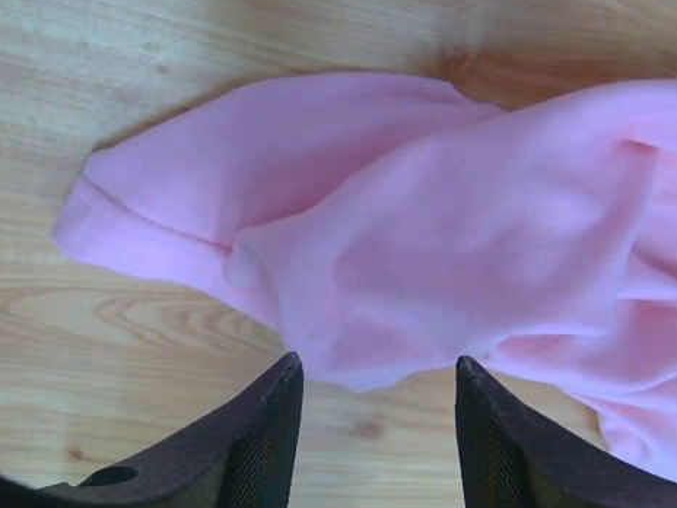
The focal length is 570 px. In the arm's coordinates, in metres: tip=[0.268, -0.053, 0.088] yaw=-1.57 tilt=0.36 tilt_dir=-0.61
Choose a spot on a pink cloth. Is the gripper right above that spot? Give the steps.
Pink cloth: pixel (620, 243)
Where the gripper would land: (350, 285)
Offset right in the image ≈ 0.090 m
Offset up in the image ≈ 0.010 m
Image right, in the arm's axes = (cos(yaw), sin(yaw)) = (cos(-1.57), sin(-1.57)) = (0.001, -1.000)
Image up, in the arm's axes = (-sin(yaw), cos(yaw)) = (1.000, 0.001)
Move = offset right * image right + offset up * image up = 0.090 * (0.001, -1.000) + 0.010 * (1.000, 0.001) = (0.010, -0.090) m
Goal = tip + move = (0.268, -0.053) + (0.010, -0.090) = (0.278, -0.143) m
Length of the move = sqrt(0.010^2 + (-0.090)^2) = 0.091 m
Lined up (within 0.02 m)? 0.091 >= 0.02, so no
